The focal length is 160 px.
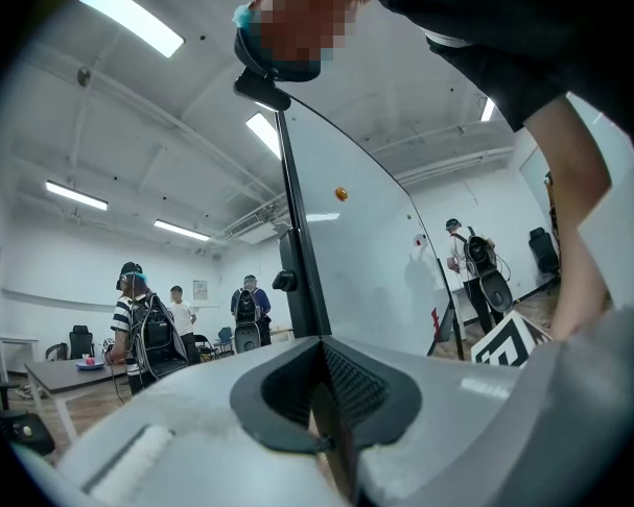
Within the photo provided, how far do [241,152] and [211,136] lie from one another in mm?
544

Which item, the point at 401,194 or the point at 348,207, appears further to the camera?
the point at 401,194

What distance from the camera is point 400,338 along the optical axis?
10.70 inches

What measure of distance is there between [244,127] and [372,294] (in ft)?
8.96

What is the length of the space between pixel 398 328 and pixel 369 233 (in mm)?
211

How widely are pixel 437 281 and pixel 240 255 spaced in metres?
4.46

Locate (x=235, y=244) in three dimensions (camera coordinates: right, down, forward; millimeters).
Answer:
(-2370, -264, 4289)

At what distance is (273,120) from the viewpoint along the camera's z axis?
188.3cm

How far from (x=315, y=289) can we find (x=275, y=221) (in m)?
3.25

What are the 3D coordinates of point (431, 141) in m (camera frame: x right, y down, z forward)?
(2.212, -2.182, 2.271)

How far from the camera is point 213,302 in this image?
3953 mm

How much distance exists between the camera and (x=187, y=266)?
138.02 inches

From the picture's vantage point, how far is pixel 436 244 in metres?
2.46

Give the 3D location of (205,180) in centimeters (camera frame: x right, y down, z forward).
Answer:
(-199.3, -130.8, 233.7)

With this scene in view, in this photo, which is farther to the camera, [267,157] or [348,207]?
[267,157]

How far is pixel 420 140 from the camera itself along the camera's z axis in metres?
2.30

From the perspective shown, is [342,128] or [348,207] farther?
[342,128]

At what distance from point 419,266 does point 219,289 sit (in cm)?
508.2

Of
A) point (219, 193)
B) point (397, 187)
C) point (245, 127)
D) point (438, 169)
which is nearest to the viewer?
point (397, 187)

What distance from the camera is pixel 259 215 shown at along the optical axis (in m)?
3.10

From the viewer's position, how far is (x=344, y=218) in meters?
0.29

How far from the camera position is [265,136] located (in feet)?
4.67

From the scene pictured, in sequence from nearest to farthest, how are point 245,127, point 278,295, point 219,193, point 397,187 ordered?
point 397,187 < point 245,127 < point 219,193 < point 278,295
